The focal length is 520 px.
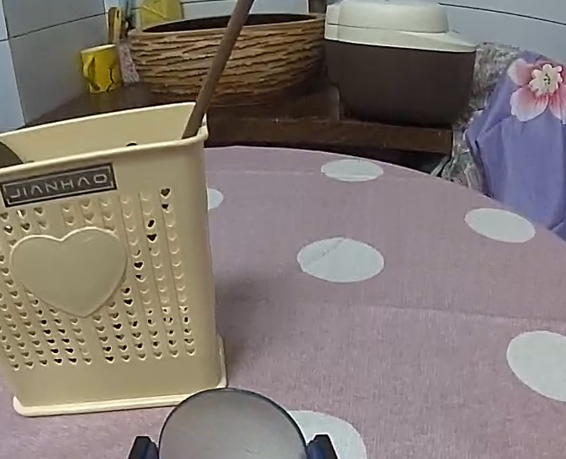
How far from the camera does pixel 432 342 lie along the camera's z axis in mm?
323

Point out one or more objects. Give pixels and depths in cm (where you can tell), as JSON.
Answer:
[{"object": "brown chopstick", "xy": [236, 29]}, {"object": "holder", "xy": [80, 281], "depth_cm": 23.0}]

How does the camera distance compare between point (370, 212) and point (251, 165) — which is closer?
point (370, 212)

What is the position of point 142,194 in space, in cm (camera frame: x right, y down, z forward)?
(-6.0, -1.6, 21.6)

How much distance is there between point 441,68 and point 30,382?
0.652 meters

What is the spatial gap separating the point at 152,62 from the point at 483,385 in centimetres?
75.2

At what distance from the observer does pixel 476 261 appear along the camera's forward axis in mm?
410

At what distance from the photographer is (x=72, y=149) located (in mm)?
262

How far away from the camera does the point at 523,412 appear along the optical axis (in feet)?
0.869

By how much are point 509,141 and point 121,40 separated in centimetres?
85.4

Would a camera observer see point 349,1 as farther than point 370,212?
Yes

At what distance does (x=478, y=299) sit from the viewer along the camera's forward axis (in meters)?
0.364

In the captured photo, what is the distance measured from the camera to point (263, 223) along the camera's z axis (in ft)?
1.556

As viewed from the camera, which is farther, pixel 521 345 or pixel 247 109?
pixel 247 109

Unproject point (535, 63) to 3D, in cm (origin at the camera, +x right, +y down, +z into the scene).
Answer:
(39.8, -27.5, 72.3)

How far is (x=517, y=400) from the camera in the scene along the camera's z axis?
273 mm

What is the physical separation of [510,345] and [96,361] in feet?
0.854

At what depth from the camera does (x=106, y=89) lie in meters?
1.108
